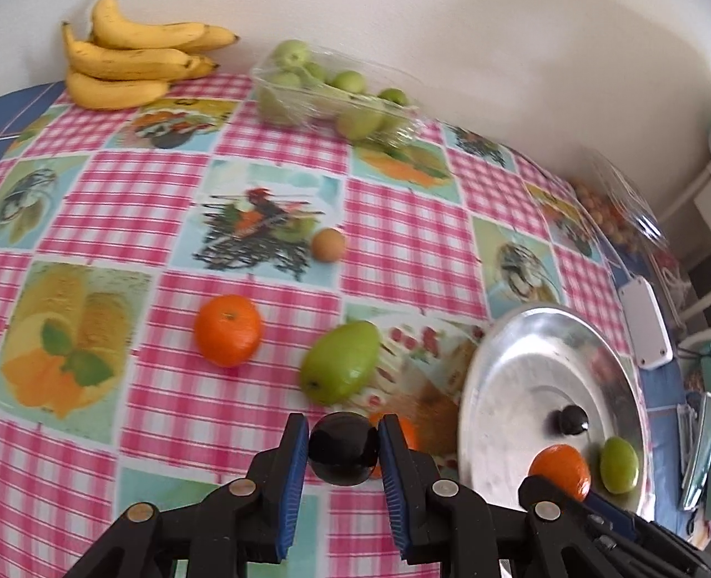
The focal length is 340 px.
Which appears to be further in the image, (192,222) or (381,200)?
(381,200)

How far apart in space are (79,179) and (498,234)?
0.41m

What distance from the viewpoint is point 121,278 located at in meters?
0.19

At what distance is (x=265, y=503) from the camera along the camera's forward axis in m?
0.06

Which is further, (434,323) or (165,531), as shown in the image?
(434,323)

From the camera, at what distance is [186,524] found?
5.7 cm

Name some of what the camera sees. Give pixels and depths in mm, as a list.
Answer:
- worktop (122, 204): 223 mm

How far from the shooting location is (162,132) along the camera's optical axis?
27.6 cm

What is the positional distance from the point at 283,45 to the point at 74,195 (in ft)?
0.86

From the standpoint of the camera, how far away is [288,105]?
0.29 m

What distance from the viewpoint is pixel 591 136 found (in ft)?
1.38

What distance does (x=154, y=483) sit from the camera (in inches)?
5.40

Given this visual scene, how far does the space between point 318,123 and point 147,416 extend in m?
0.29

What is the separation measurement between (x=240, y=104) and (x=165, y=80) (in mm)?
98

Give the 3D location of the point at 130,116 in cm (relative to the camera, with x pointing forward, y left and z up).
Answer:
(28.6, 24.4, 20.4)

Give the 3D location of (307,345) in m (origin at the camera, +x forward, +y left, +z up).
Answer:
(0.209, 0.030, -0.035)

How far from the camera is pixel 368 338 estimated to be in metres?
0.19
